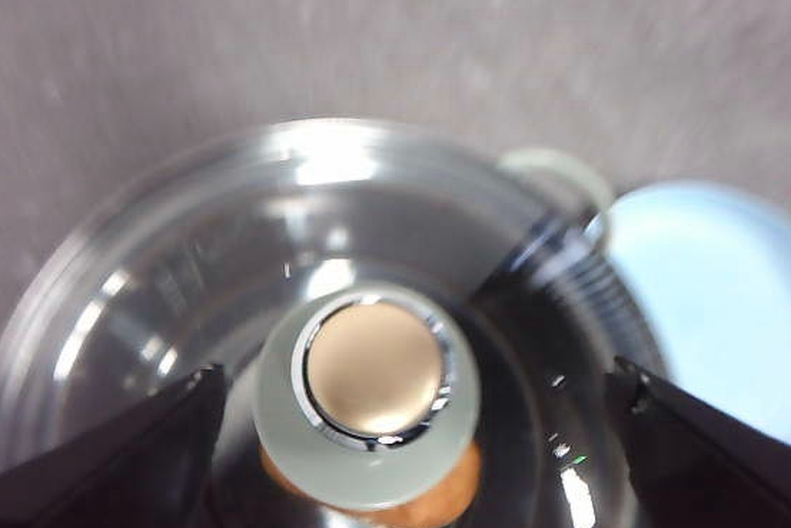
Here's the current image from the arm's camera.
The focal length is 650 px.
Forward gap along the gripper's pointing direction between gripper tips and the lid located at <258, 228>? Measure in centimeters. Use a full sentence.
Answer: Moving straight along its axis, the tool tip reaches the level of the lid located at <258, 228> after 13.7 centimeters.
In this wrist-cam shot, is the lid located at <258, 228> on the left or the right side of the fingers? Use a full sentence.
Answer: To center on the lid located at <258, 228>, the arm must translate left.
